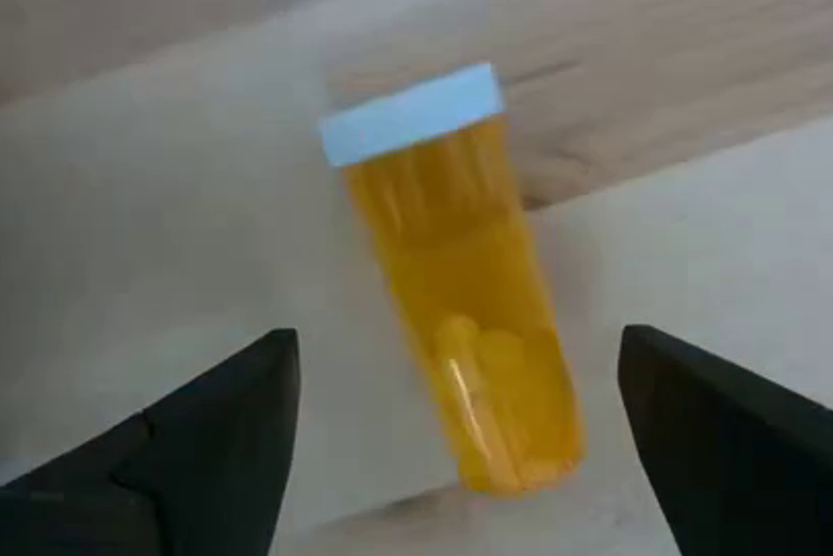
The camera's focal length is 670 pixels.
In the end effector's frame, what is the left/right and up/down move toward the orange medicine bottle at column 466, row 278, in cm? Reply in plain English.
0.1 cm to the right and 1.4 cm up to line up with the orange medicine bottle at column 466, row 278.
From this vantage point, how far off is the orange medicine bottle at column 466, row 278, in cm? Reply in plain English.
Maybe 10.7 cm.
